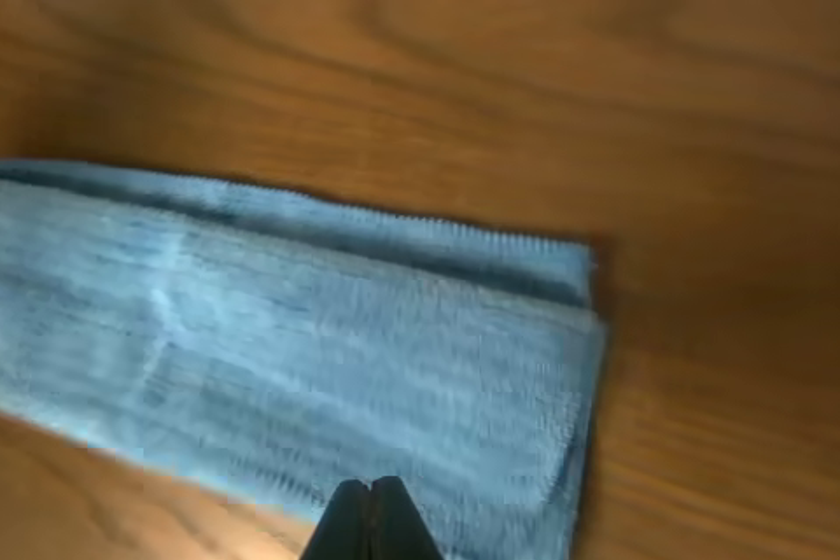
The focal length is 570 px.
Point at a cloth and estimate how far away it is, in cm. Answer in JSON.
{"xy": [284, 342], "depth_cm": 20.0}
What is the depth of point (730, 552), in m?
0.170
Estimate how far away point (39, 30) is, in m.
0.288
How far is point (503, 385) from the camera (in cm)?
17.6
